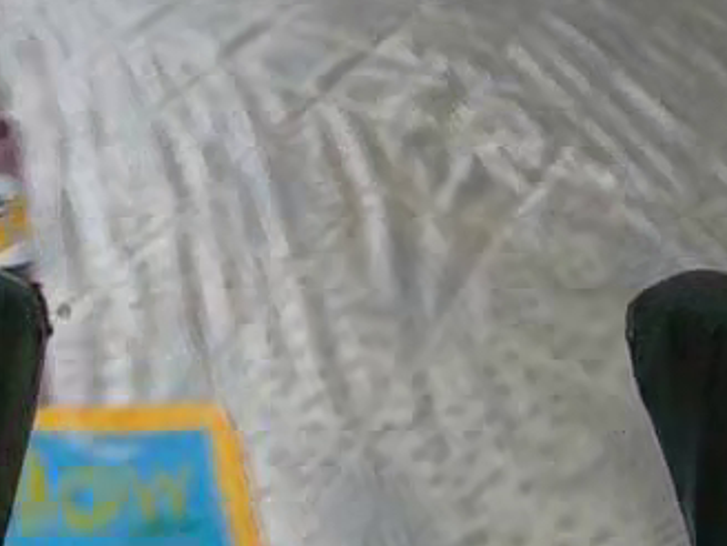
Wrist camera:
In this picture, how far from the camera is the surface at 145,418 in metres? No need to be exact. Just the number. 0.45
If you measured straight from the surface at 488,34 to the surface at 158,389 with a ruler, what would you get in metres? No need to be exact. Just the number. 0.49
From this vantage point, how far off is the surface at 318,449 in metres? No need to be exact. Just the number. 0.46
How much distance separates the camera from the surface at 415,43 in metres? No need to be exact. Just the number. 0.79
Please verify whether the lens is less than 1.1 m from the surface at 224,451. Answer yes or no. yes
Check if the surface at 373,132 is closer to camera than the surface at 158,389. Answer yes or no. no
